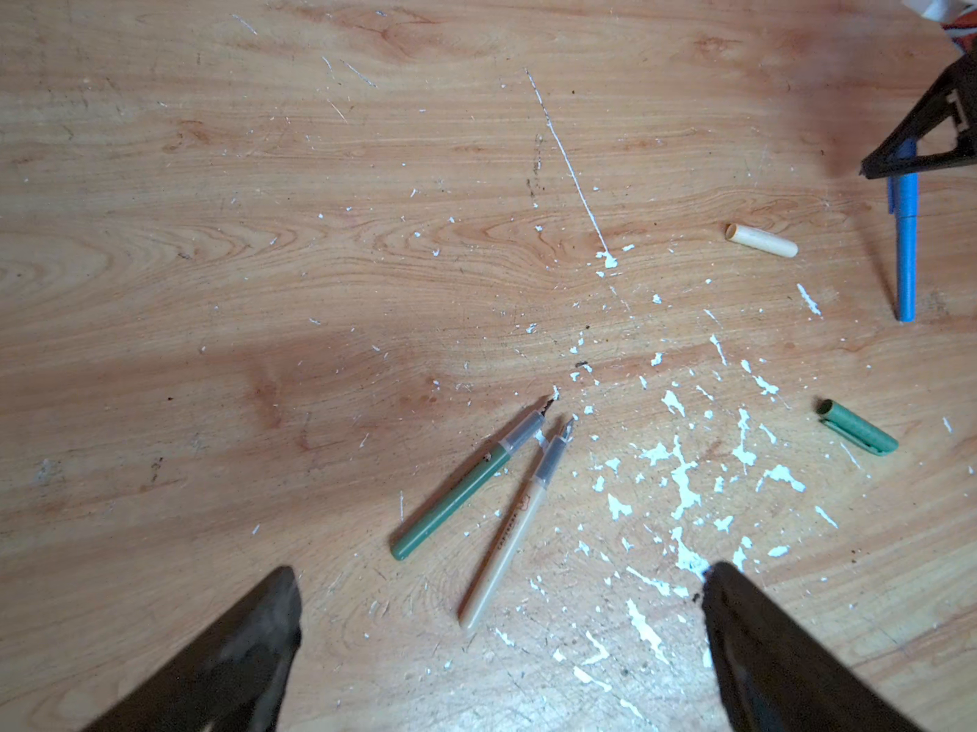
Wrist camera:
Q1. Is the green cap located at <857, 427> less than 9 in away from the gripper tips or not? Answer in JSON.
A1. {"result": false}

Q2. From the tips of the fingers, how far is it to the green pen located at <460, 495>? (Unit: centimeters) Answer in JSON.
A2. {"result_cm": 14.3}

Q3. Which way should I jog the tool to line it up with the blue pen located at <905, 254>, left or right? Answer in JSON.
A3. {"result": "right"}

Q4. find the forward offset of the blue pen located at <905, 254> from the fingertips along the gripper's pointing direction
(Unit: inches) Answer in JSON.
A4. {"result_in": 10.6}

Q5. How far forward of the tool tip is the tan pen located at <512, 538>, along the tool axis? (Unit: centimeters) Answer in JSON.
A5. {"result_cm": 10.1}

